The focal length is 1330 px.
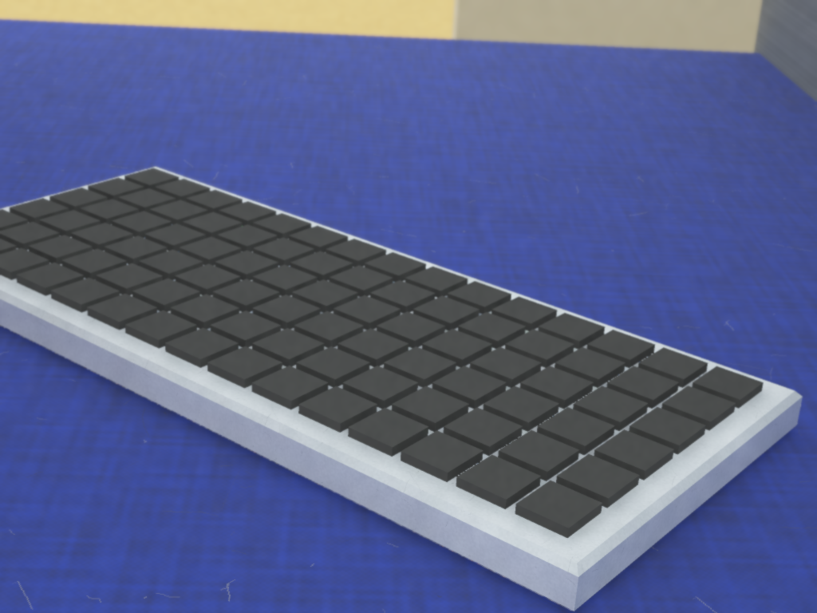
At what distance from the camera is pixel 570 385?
15.81 inches

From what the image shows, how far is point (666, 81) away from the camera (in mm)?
827

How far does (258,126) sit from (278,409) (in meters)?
0.333

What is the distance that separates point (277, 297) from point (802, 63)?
49.6 cm

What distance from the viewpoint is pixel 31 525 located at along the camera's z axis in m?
0.348

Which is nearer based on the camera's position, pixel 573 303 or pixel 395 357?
pixel 395 357

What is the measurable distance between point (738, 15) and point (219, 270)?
2.523m

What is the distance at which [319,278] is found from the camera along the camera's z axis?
0.472 m

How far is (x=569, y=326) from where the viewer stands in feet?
1.447

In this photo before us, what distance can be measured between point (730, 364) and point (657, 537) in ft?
0.406

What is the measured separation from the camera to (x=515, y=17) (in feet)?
9.130

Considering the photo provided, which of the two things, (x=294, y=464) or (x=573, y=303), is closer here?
(x=294, y=464)

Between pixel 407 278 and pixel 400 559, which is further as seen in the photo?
pixel 407 278

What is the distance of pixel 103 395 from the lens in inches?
16.36

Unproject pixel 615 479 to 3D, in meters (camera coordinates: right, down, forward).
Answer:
(0.055, 0.046, 0.353)

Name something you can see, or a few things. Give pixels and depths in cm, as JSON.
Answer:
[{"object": "keyboard", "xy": [387, 375], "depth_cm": 40.1}]

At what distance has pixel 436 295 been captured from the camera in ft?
1.523

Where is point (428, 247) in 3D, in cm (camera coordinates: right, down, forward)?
(0.8, -2.4, 54.6)
